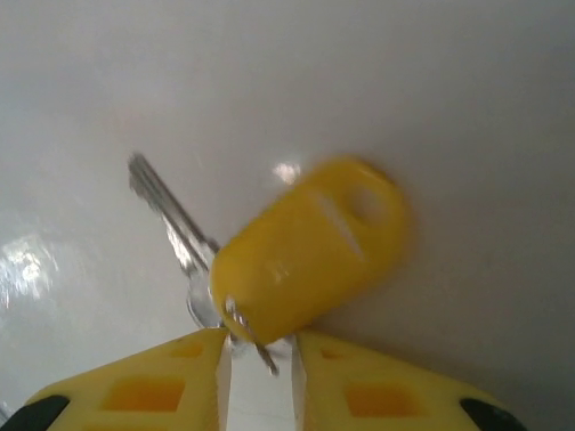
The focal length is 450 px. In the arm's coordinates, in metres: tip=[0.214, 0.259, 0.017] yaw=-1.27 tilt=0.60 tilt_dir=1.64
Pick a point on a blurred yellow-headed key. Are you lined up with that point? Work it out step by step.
Blurred yellow-headed key: pixel (306, 246)
Where the gripper would land if lowered straight down: (272, 339)
Gap right in the image ~ 0.011 m
Gap up in the image ~ 0.028 m
Image right, in the arm's axes = (cos(yaw), sin(yaw)) = (cos(-1.27), sin(-1.27)) = (0.296, -0.955)
Image up, in the arm's axes = (-sin(yaw), cos(yaw)) = (0.955, 0.296)
Move = gap right * image right + gap up * image up = 0.011 * (0.296, -0.955) + 0.028 * (0.955, 0.296) = (0.030, -0.002) m
New position = tip + move = (0.214, 0.259) + (0.030, -0.002) = (0.244, 0.257) m
Length of the move = sqrt(0.030**2 + (-0.002)**2) = 0.030 m
Lined up (within 0.02 m)? 0.030 >= 0.02, so no
